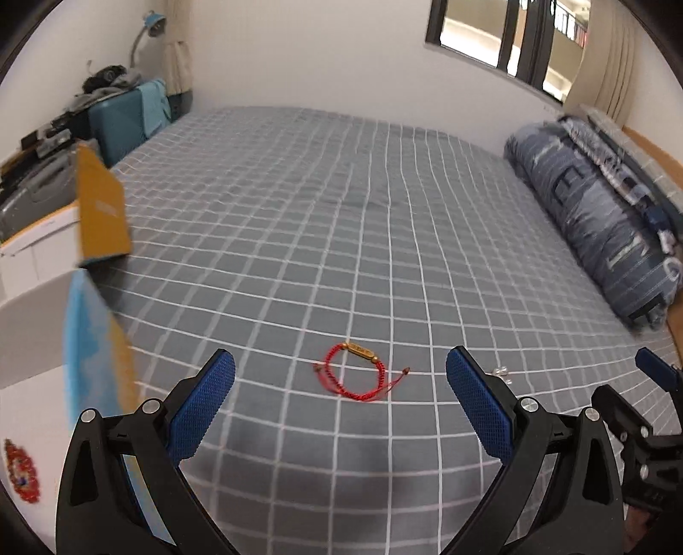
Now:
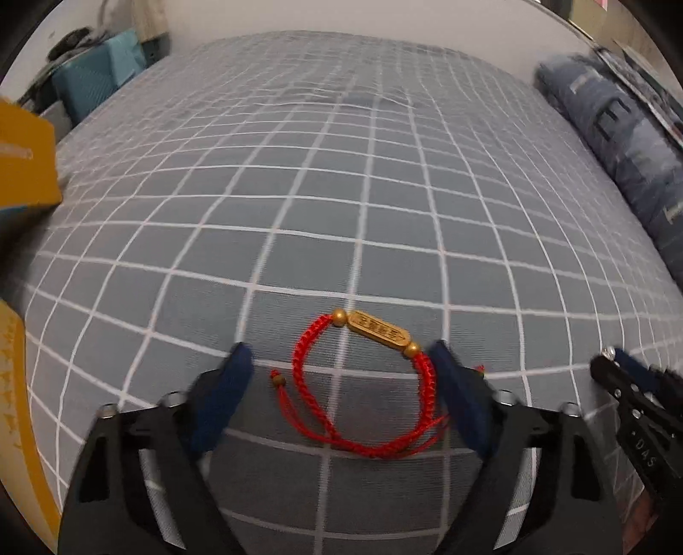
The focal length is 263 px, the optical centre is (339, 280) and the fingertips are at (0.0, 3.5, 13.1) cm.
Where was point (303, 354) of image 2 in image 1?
[329, 359]
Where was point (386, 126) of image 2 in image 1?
[371, 230]
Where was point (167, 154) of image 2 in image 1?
[229, 238]
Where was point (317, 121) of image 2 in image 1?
[326, 225]
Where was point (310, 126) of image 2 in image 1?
[322, 230]
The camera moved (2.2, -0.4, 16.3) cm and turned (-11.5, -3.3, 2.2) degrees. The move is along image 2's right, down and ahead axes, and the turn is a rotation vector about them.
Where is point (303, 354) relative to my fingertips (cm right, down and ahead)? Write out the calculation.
In image 1: (329, 359)
Lens distortion: small
Corrected for the turn = (329, 359) rotated by (11.5, 3.3, -2.2) degrees = (346, 304)
Shift in y = 304 - 354 = -50 px
Pixels from centre = 304 - 280 = 24 px
Depth = (focal length * move down - pixels from centre * move ahead) / shift = (263 * (-0.4) - 24 * 16.3) / (-50) = (-105.2 - 391.2) / (-50) = -496.4 / (-50) = 9.9 cm
Right of the camera = (x - centre x) * depth / focal length = (303 - 339) * 9.9 / 263 = -1.4 cm
Down from the camera = (y - centre y) * depth / focal length = (354 - 280) * 9.9 / 263 = 2.8 cm
Offset = (right, down, depth) - fingertips = (-1.4, 2.8, 9.9) - (0.0, 3.5, 13.1) = (-1.4, -0.7, -3.2) cm
Between the fingers? maybe
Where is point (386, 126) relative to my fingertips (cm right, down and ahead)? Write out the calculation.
In image 1: (371, 230)
Lens distortion: too large to triangulate
Depth ~ 26.1 cm
Right of the camera ~ 5.4 cm
Down from the camera ~ -17.7 cm
Offset = (right, down, depth) - fingertips = (5.4, -17.7, 26.1) - (0.0, 3.5, 13.1) = (5.4, -21.2, 13.0) cm
Between the fingers? no
